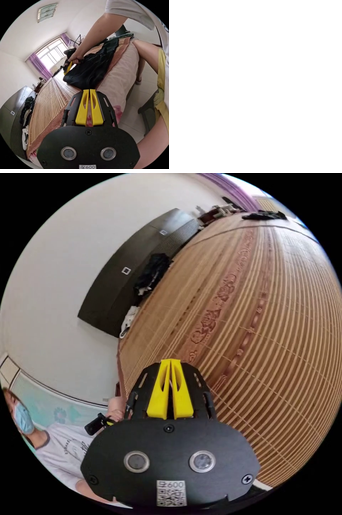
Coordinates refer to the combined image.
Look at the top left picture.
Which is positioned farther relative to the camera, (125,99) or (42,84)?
(42,84)

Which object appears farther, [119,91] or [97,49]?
[97,49]

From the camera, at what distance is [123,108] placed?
0.957 feet

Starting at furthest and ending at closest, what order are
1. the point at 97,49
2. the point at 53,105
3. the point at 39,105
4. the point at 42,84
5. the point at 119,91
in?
the point at 42,84 → the point at 97,49 → the point at 39,105 → the point at 53,105 → the point at 119,91

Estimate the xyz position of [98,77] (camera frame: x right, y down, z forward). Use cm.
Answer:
(8.5, -4.2, 33.0)

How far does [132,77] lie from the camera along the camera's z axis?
0.344 metres

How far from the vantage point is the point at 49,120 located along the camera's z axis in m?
0.306

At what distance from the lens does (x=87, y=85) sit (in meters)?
0.329

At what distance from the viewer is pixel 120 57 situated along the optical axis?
0.391m

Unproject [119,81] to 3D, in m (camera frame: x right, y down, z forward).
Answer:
(0.214, -0.019, 0.303)

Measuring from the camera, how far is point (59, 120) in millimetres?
261

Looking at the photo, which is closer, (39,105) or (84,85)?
(84,85)

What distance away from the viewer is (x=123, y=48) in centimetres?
46.2

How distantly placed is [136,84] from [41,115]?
1.598 m

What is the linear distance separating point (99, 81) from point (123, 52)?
0.433 m

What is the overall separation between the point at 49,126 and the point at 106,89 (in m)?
0.432

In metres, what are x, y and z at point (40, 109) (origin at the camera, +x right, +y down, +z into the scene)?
(-0.569, 0.302, 0.549)

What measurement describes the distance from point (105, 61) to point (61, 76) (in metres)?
0.841

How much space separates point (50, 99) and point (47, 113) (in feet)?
0.664

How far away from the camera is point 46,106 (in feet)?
1.639

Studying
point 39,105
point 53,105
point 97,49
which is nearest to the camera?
point 53,105

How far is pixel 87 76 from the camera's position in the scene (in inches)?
15.29

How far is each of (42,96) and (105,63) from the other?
1.228m
